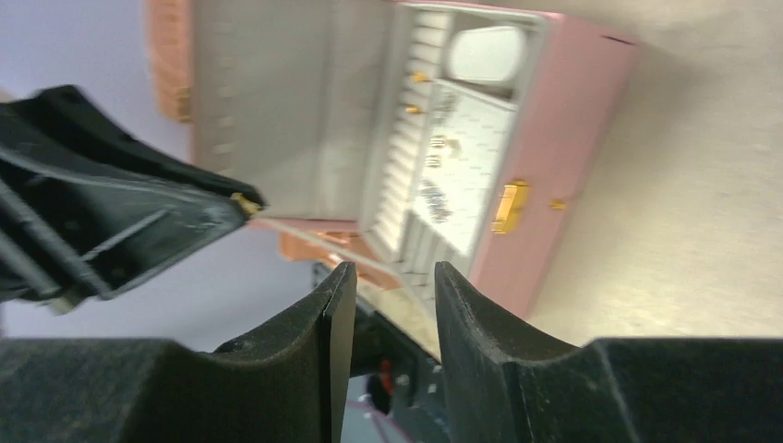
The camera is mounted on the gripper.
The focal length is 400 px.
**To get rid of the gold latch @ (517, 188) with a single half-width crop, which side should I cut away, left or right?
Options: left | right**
right

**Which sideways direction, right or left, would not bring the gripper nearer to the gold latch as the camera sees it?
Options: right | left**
left

